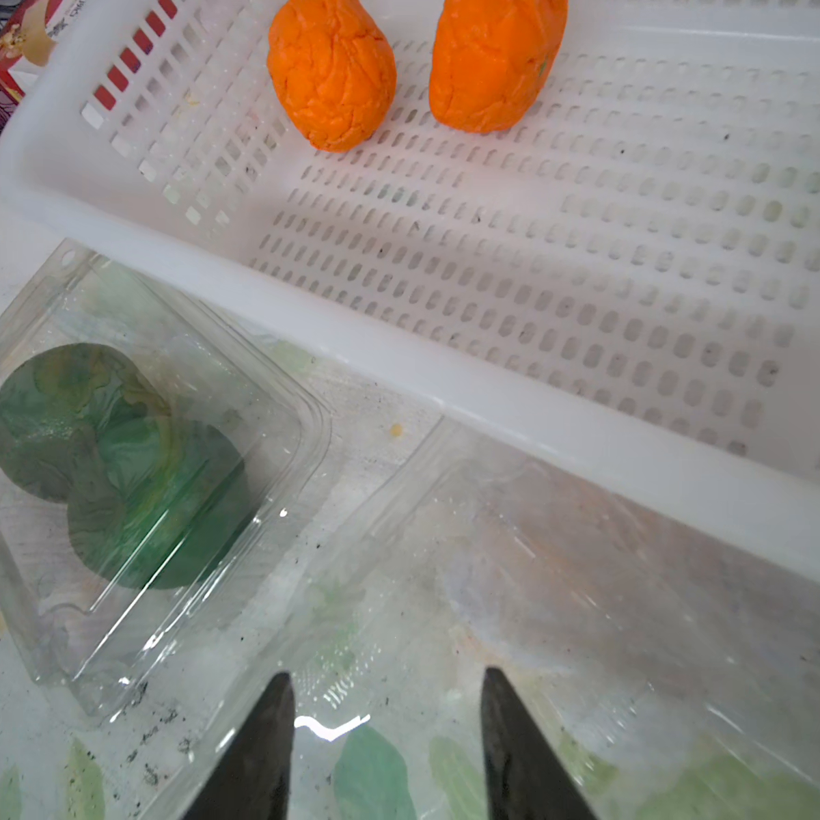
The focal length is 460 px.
Looking at this photo, which direction (right or left) should the gripper shift to avoid the orange fruit seen at x=329, y=49?
Right.
To get the green fruit seen at x=151, y=536 to the white perforated basket seen at x=716, y=283, which way does it have to go in the frame: down or up?
Up.
What vertical direction in the picture is the orange fruit seen at x=329, y=49 from the white perforated basket seen at x=716, y=283, up or down?
Up.
Is it left or right that the green fruit seen at x=151, y=536 needs to move in order to be horizontally centred in the image?
Right.
From the wrist camera's view, toward which side should the white perforated basket seen at x=716, y=283 be moved to get in line with the gripper?
Left.
